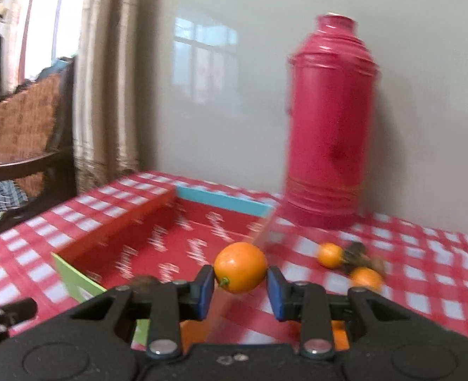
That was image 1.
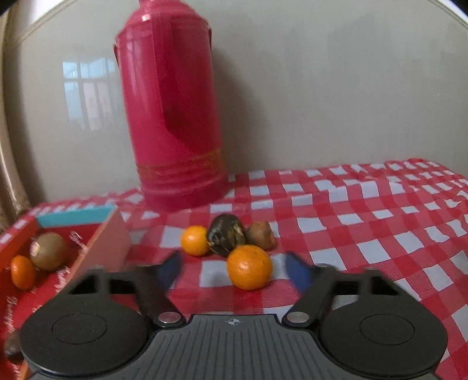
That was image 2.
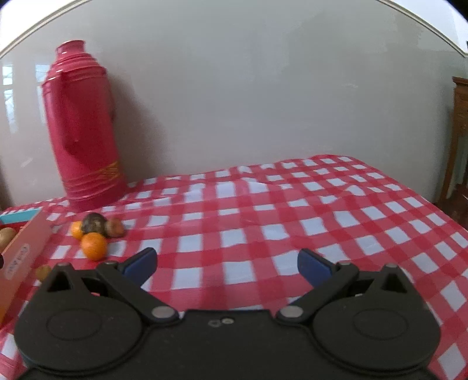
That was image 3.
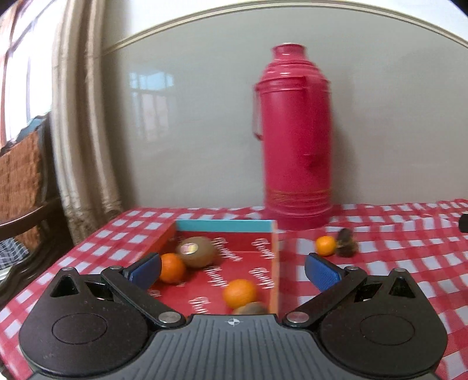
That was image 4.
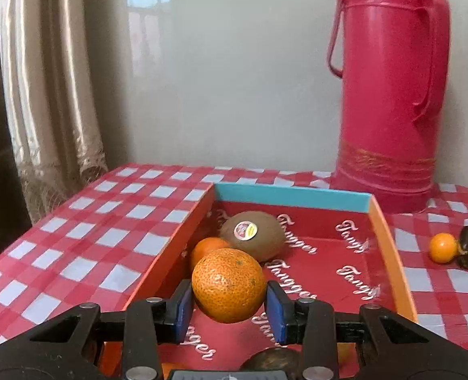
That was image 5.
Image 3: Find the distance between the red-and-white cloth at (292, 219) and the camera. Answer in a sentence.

Relative to the camera, the red-and-white cloth at (292, 219) sits at a depth of 11.9 inches.

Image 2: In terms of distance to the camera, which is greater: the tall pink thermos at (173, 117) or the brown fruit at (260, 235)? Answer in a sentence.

Looking at the tall pink thermos at (173, 117) and the brown fruit at (260, 235), the one further back is the tall pink thermos.

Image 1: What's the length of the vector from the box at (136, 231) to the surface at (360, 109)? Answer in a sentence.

Taking depth into account, the box at (136, 231) and the surface at (360, 109) are 14.6 inches apart.

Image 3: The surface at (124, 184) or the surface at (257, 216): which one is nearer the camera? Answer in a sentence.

From the camera's viewpoint, the closer of the surface at (124, 184) and the surface at (257, 216) is the surface at (257, 216).

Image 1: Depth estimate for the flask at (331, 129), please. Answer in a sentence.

The distance between the camera and the flask at (331, 129) comes out to 14.1 inches.

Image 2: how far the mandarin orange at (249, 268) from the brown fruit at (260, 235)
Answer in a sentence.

Taking depth into account, the mandarin orange at (249, 268) and the brown fruit at (260, 235) are 2.0 inches apart.

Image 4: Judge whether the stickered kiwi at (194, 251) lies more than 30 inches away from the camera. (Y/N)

N

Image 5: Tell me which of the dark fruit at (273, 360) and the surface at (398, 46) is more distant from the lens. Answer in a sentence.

Of the dark fruit at (273, 360) and the surface at (398, 46), the one with the larger depth is the surface at (398, 46).

